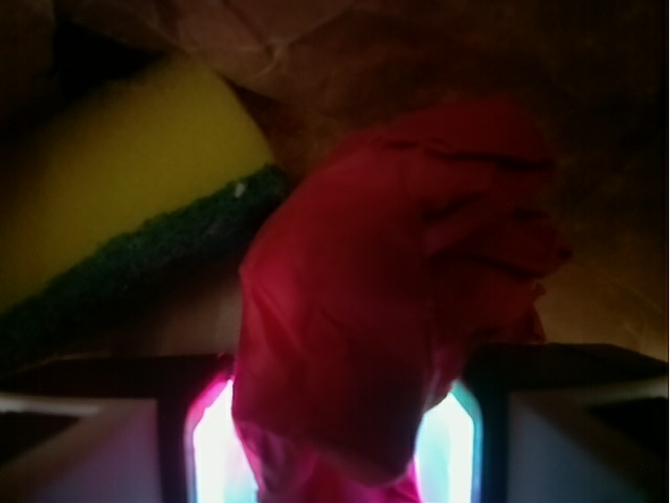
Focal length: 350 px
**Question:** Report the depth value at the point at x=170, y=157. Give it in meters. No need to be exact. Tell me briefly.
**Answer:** In camera coordinates, the point at x=170, y=157 has a depth of 0.08 m.

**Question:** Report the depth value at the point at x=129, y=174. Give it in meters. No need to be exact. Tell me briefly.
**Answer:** In camera coordinates, the point at x=129, y=174 has a depth of 0.08 m.

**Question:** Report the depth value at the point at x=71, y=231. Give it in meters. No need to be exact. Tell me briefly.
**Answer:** In camera coordinates, the point at x=71, y=231 has a depth of 0.07 m.

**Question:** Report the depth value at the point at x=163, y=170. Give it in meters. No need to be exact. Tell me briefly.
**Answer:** In camera coordinates, the point at x=163, y=170 has a depth of 0.08 m.

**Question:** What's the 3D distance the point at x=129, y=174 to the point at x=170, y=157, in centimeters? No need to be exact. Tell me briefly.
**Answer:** The estimated distance from the point at x=170, y=157 to the point at x=129, y=174 is 1 cm.

